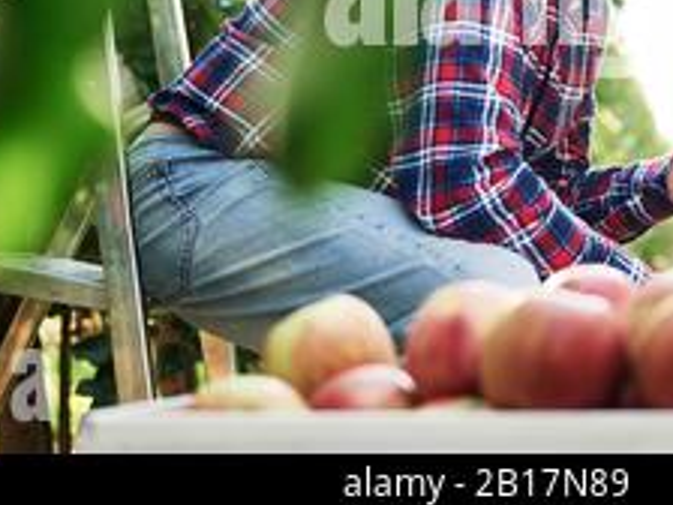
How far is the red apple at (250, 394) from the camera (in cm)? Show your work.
Opposite edges: (192, 402), (305, 402)
Real size ≈ 5.3 cm
Size in pixels = 305 − 192 = 113 px
Focal length ≈ 1990 px
Depth = focal length × real size ÷ size in pixels = 1990 × 5.3 ÷ 113 = 93.3 cm
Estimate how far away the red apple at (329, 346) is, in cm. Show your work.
Opposite edges: (263, 369), (383, 321)
Real size ≈ 6.9 cm
Size in pixels = √((383 − 263)² + (369 − 321)²) = 129 px
Depth = focal length × real size ÷ size in pixels = 1990 × 6.9 ÷ 129 = 106.4 cm
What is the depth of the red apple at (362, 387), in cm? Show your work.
Opposite edges: (314, 392), (415, 391)
Real size ≈ 4.8 cm
Size in pixels = √((415 − 314)² + (392 − 391)²) = 101 px
Depth = focal length × real size ÷ size in pixels = 1990 × 4.8 ÷ 101 = 94.6 cm
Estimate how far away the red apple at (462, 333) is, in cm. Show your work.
Opposite edges: (479, 281), (426, 400)
Real size ≈ 6.5 cm
Size in pixels = √((479 − 426)² + (400 − 281)²) = 130 px
Depth = focal length × real size ÷ size in pixels = 1990 × 6.5 ÷ 130 = 99.5 cm
